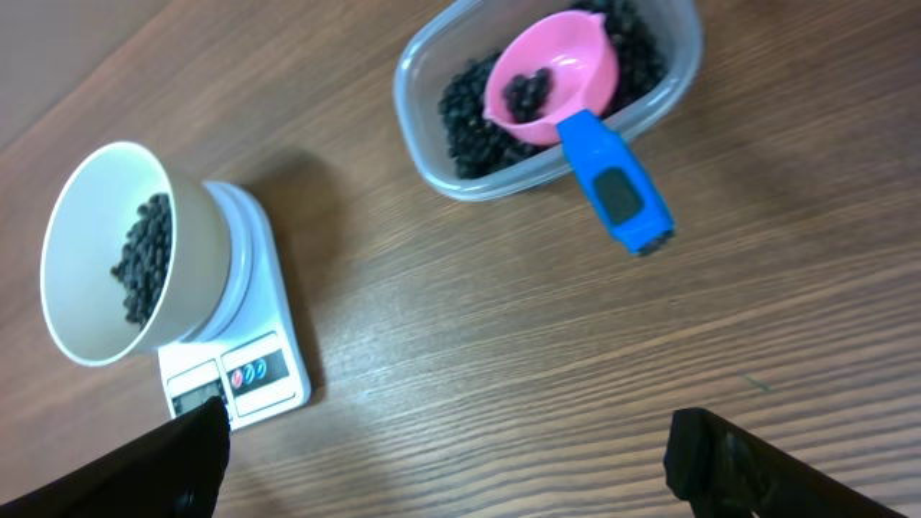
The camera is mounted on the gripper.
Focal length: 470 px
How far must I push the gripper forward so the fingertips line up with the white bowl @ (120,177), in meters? 0.30 m
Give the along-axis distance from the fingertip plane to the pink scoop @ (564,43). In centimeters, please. 24 cm
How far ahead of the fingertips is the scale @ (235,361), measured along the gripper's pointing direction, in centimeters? 24 cm
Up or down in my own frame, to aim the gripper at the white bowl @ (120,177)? Down
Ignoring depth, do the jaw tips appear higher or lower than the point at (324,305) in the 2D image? Lower
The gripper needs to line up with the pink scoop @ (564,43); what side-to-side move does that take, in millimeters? Right by 64 mm
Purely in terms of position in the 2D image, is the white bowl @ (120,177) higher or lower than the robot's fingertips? Higher
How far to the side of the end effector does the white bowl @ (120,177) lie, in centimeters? Left by 28 cm
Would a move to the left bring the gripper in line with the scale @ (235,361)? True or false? True
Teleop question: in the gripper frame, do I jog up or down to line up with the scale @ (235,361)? Down
